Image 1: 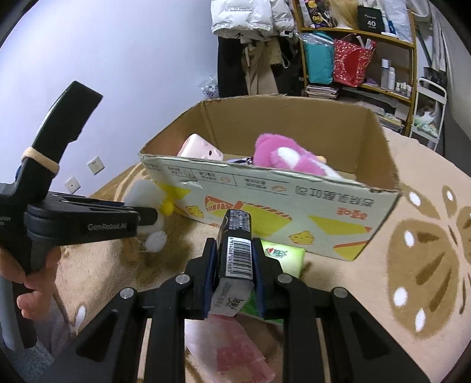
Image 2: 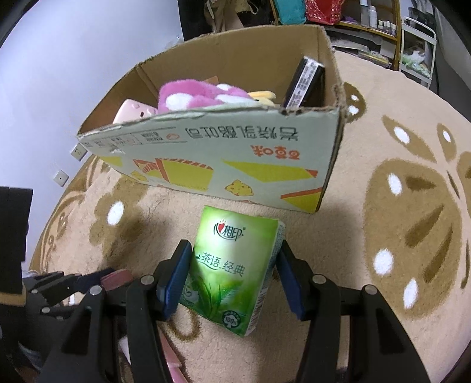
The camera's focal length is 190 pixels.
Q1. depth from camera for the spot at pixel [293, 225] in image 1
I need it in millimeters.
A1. About 157 mm.

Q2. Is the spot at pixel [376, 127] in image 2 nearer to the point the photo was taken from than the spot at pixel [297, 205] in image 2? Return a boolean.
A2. False

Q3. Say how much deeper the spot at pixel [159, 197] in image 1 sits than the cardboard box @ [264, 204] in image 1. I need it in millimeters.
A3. About 39 mm.

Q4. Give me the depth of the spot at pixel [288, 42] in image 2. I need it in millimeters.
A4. About 136 mm.

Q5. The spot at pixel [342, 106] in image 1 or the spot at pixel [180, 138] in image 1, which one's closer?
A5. The spot at pixel [342, 106] in image 1.

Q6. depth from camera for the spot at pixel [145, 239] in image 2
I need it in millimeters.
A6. About 183 mm.

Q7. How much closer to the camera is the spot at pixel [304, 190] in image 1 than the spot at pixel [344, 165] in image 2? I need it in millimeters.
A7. 41 mm.

